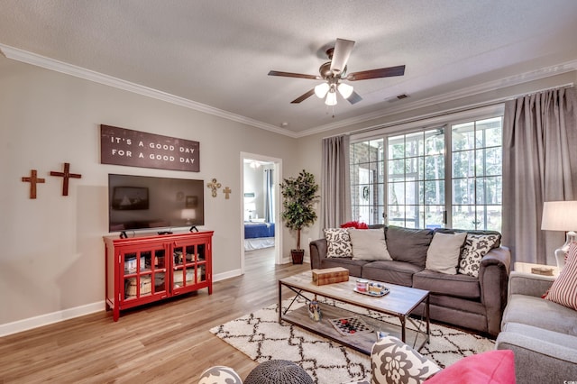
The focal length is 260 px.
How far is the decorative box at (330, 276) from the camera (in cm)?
255.7
